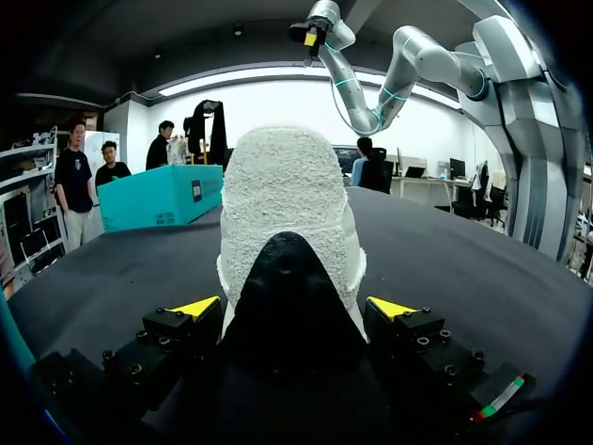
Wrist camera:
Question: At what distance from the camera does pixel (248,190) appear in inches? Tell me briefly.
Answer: It's about 3.1 inches away.

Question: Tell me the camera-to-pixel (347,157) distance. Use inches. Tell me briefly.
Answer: It's 117.0 inches away.

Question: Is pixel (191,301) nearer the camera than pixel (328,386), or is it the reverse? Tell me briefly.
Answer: Pixel (328,386) is the nearer one.

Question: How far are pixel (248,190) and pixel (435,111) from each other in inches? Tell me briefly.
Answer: Roughly 187.9 inches in a straight line.

